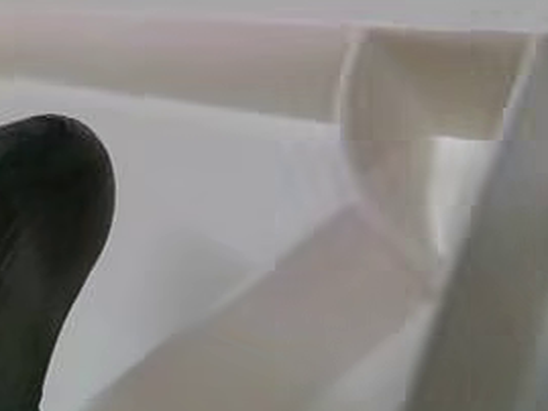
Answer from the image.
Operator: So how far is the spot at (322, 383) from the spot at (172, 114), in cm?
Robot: Estimated: 7.9 centimetres.
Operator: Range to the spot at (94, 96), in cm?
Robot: Close to 20.7 centimetres.
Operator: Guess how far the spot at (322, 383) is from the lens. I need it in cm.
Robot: Approximately 13.3 centimetres.
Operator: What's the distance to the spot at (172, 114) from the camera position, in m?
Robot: Depth: 0.186 metres.
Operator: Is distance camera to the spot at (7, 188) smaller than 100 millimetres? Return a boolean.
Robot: True
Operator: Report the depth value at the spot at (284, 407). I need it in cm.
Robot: That's 13.3 centimetres.
